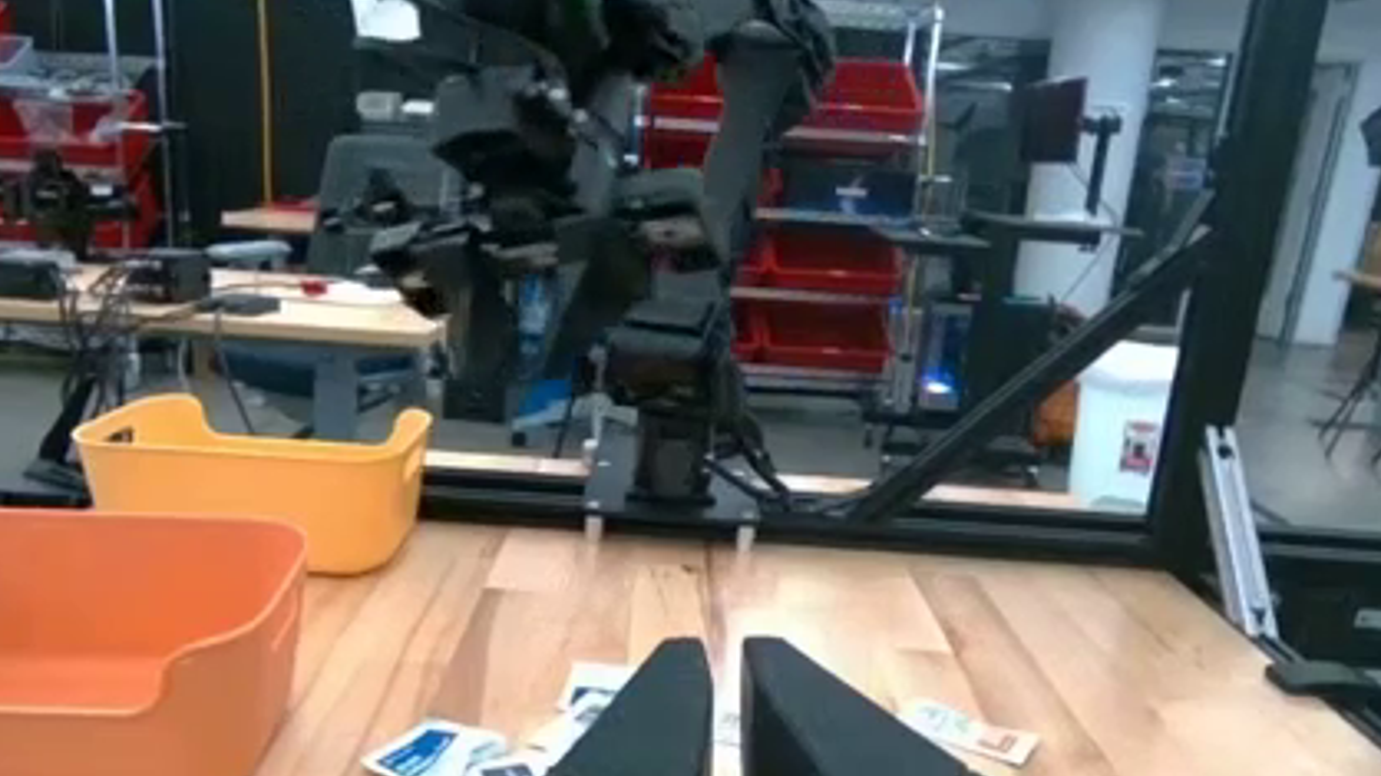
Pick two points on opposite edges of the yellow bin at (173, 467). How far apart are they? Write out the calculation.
Actual size ≈ 19.2 cm
Edges: (88, 472), (417, 495)
Size in the image = √((417 − 88)² + (495 − 472)²) = 330 px
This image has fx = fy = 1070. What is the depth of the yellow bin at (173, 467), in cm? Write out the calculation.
Distance from the camera = focal length × actual size / size in the image = 1070 × 19.2 / 330 = 62.3 cm
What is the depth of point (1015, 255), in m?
4.013
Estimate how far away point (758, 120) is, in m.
0.766
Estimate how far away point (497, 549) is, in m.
0.721
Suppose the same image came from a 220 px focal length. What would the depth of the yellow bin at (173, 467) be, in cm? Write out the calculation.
Distance from the camera = focal length × actual size / size in the image = 220 × 19.2 / 330 = 12.8 cm
